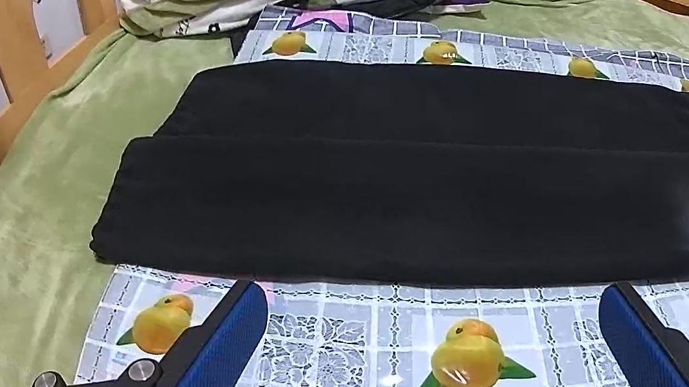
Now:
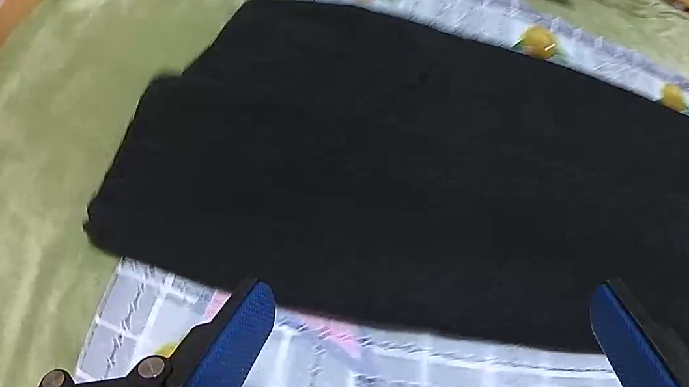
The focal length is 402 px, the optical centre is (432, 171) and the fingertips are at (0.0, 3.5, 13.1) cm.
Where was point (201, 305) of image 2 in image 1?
[170, 283]
